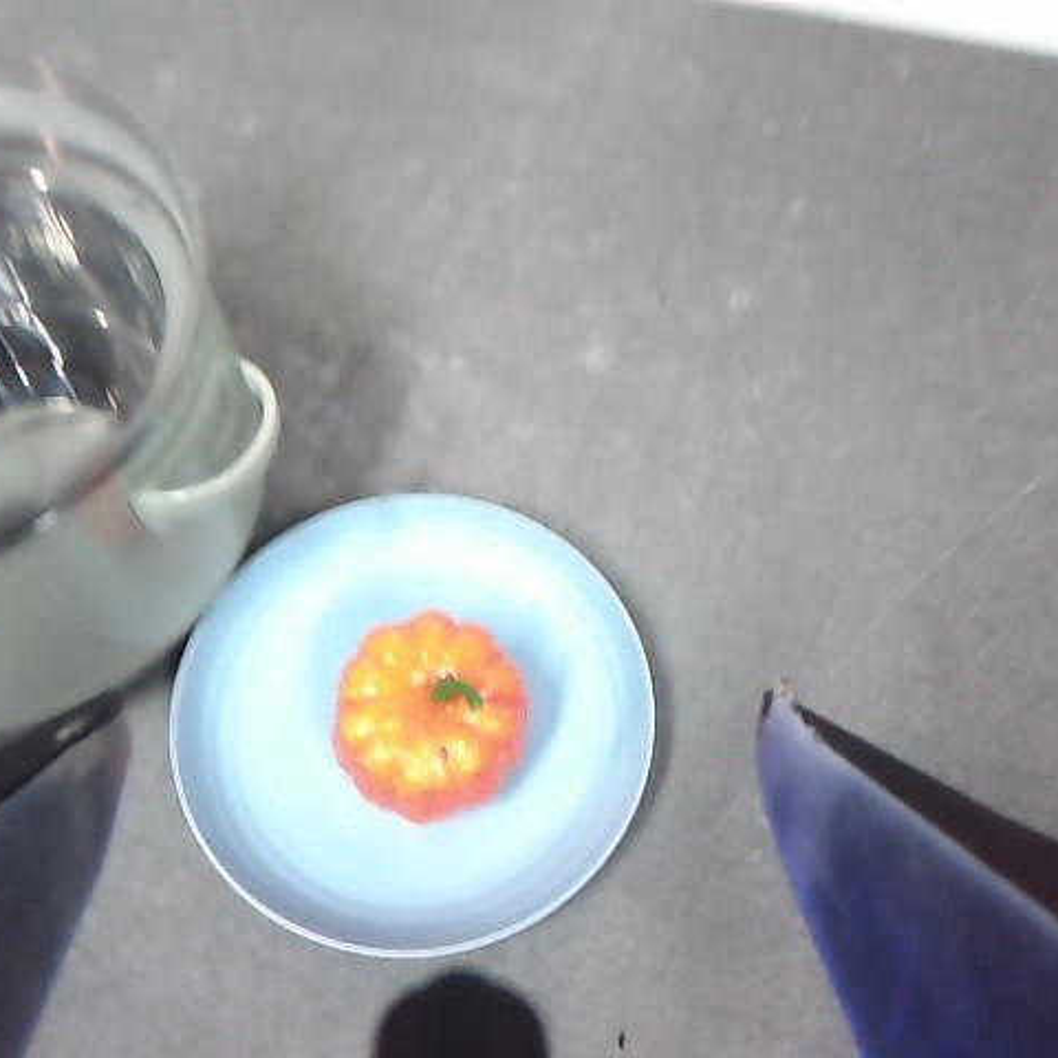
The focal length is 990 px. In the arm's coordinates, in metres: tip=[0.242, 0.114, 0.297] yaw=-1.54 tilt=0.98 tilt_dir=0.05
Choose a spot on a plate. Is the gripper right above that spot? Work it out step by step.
Plate: pixel (569, 662)
Where the gripper would land: (446, 1040)
Gap right in the picture ≈ 0.053 m
Gap up in the picture ≈ 0.145 m
Picture right, in the arm's axes = (cos(yaw), sin(yaw)) = (cos(-1.54), sin(-1.54)) = (0.031, -1.000)
Picture up, in the arm's axes = (-sin(yaw), cos(yaw)) = (1.000, 0.031)
Move = gap right * picture right + gap up * picture up = 0.053 * (0.031, -1.000) + 0.145 * (1.000, 0.031) = (0.147, -0.049) m
Target = tip + move = (0.242, 0.114) + (0.147, -0.049) = (0.389, 0.065) m
Length of the move = sqrt(0.147^2 + (-0.049)^2) = 0.155 m
Lined up (within 0.02 m)? 0.155 >= 0.02, so no
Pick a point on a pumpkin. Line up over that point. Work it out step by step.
Pumpkin: pixel (430, 717)
Where the gripper would land: (446, 1040)
Gap right in the picture ≈ -0.007 m
Gap up in the picture ≈ 0.098 m
Picture right, in the arm's axes = (cos(yaw), sin(yaw)) = (cos(-1.54), sin(-1.54)) = (0.031, -1.000)
Picture up, in the arm's axes = (-sin(yaw), cos(yaw)) = (1.000, 0.031)
Move = gap right * picture right + gap up * picture up = -0.007 * (0.031, -1.000) + 0.098 * (1.000, 0.031) = (0.098, 0.010) m
Target = tip + move = (0.242, 0.114) + (0.098, 0.010) = (0.340, 0.124) m
Length of the move = sqrt(0.098^2 + 0.010^2) = 0.099 m
Already lined up (within 0.02 m)? 0.099 >= 0.02, so no
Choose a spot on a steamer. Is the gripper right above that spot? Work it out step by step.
Steamer: pixel (54, 594)
Where the gripper would land: (446, 1040)
Gap right in the picture ≈ -0.140 m
Gap up in the picture ≈ 0.125 m
Picture right, in the arm's axes = (cos(yaw), sin(yaw)) = (cos(-1.54), sin(-1.54)) = (0.031, -1.000)
Picture up, in the arm's axes = (-sin(yaw), cos(yaw)) = (1.000, 0.031)
Move = gap right * picture right + gap up * picture up = -0.140 * (0.031, -1.000) + 0.125 * (1.000, 0.031) = (0.121, 0.144) m
Target = tip + move = (0.242, 0.114) + (0.121, 0.144) = (0.363, 0.258) m
Length of the move = sqrt(0.121^2 + 0.144^2) = 0.188 m
Lined up (within 0.02 m)? 0.188 >= 0.02, so no
